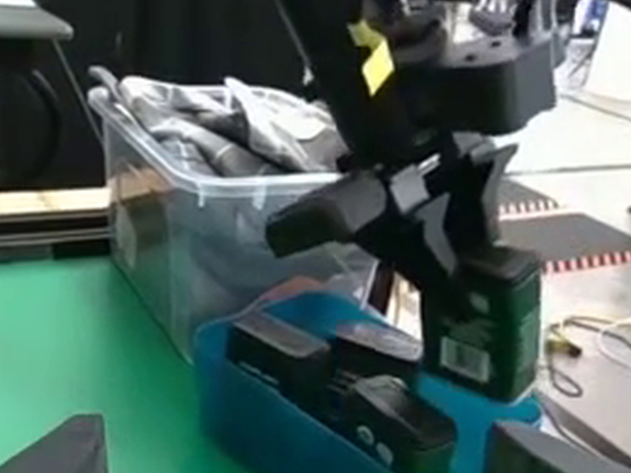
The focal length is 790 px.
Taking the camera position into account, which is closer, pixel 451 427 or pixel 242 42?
pixel 451 427

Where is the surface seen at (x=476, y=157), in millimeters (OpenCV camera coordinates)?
(80, -39, 416)

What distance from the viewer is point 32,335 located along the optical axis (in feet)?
1.89

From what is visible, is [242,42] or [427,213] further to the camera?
[242,42]

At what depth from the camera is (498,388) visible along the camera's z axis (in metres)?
0.42

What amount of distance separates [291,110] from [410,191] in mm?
245

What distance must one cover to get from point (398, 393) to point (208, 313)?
18.6cm

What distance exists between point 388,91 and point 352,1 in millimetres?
45

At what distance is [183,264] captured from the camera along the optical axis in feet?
1.80

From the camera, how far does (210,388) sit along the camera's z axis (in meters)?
0.48

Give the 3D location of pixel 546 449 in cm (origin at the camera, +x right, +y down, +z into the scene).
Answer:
(2.7, 2.5, 9.3)

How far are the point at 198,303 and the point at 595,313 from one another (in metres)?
2.45

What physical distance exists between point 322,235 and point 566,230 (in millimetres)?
3293

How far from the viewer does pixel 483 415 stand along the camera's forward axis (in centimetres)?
47.7

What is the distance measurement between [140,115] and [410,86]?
0.27m

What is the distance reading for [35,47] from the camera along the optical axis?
99.8 cm

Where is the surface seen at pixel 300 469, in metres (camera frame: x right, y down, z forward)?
(-0.009, 0.132, 0.439)

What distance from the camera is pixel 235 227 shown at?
1.750ft

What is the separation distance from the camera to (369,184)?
0.37 metres

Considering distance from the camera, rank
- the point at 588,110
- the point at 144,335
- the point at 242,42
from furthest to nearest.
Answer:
the point at 588,110 → the point at 242,42 → the point at 144,335

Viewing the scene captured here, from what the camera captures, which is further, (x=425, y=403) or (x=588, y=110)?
(x=588, y=110)

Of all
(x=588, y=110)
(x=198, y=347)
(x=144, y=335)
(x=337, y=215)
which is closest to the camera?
(x=337, y=215)

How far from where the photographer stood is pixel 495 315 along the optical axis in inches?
16.11
